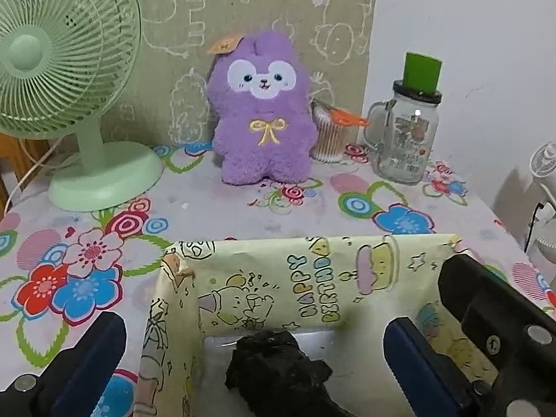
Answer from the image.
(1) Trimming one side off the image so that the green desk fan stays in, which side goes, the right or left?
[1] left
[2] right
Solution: [2] right
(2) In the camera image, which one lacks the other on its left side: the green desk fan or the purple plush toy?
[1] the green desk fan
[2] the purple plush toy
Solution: [1] the green desk fan
